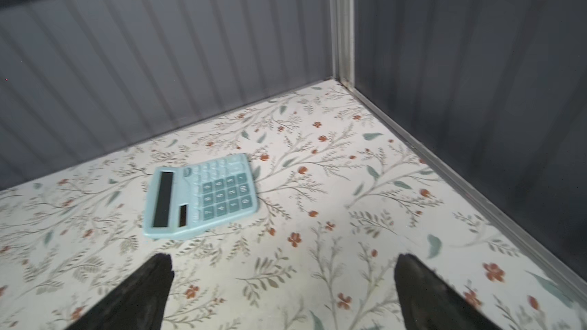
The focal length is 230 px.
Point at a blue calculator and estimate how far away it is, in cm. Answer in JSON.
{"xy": [200, 195], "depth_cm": 33.3}
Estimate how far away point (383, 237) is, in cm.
26.4
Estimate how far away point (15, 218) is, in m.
0.40
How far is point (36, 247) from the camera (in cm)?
34.8
